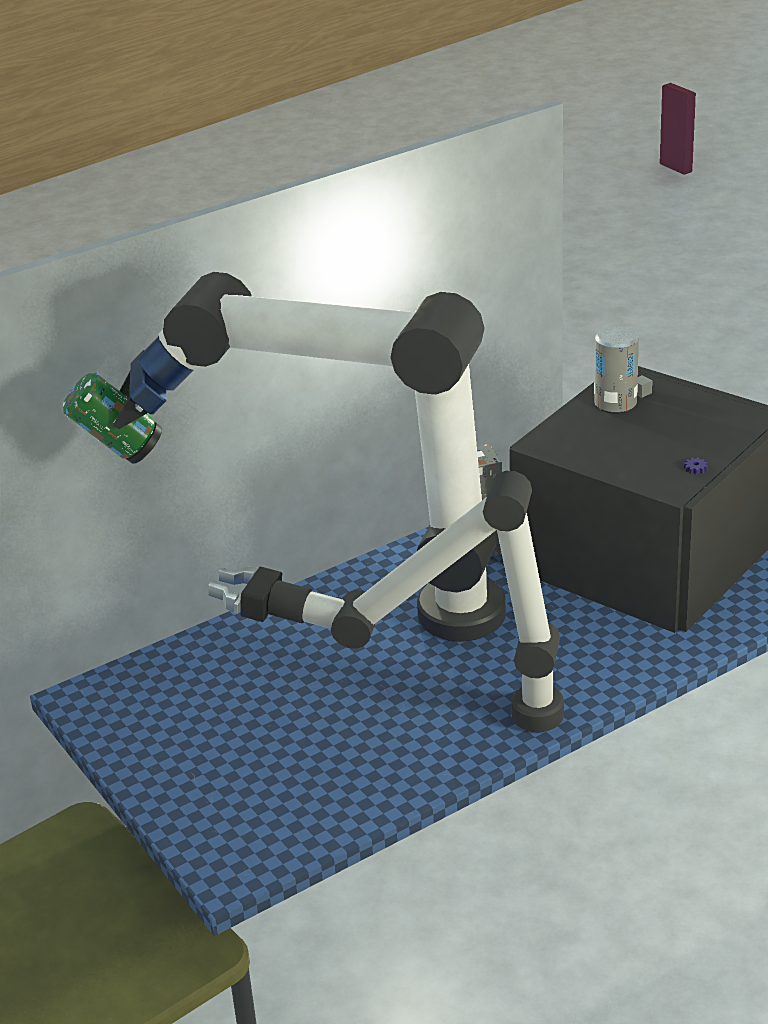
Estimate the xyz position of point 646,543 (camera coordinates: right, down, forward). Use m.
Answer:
(0.385, 0.046, 2.595)

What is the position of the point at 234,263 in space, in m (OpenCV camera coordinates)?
(-0.244, -0.405, 2.885)

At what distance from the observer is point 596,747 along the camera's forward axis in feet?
11.184

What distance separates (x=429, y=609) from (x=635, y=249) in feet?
9.192

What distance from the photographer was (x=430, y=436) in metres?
2.499

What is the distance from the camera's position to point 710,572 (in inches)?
104.12

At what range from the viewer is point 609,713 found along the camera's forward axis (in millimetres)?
2500

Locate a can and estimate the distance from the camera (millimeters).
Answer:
(616, 369), 2704 millimeters

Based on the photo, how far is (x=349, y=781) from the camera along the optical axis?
7.913 ft

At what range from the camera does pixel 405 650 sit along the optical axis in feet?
8.680

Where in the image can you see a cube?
[644,386]

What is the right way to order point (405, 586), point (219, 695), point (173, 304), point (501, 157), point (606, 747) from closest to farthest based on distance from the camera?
point (405, 586) → point (219, 695) → point (173, 304) → point (501, 157) → point (606, 747)

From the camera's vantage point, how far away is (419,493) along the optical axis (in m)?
3.355

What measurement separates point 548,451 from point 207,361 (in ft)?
1.735

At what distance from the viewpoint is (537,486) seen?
8.792ft

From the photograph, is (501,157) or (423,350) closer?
(423,350)

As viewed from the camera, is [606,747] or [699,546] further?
[606,747]

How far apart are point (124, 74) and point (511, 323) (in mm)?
3085

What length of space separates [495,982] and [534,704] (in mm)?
700
